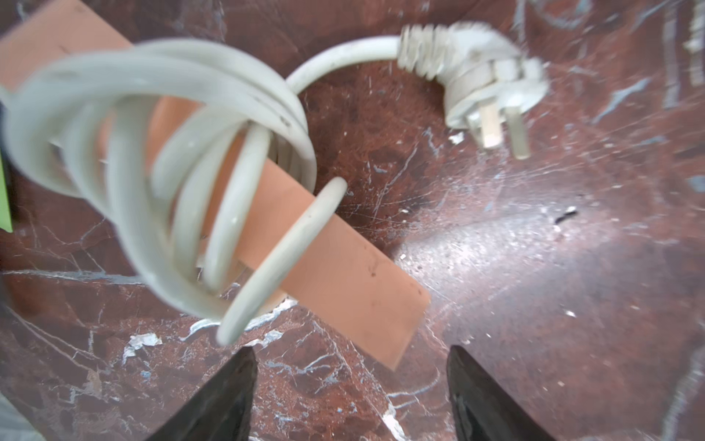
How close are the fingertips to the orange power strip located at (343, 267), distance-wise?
1.4 inches
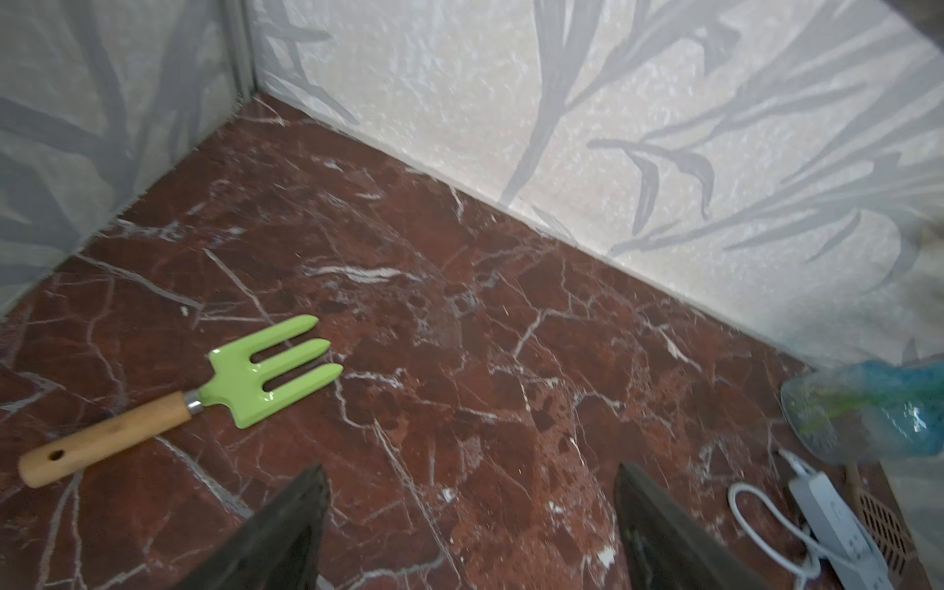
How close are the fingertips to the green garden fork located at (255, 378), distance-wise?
10.3 inches
